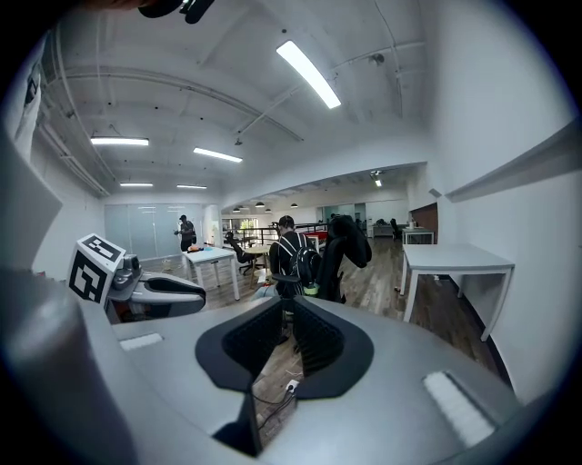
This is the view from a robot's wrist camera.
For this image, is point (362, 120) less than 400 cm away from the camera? yes
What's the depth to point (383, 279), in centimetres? 219.8 cm
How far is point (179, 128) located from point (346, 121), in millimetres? 3971 mm
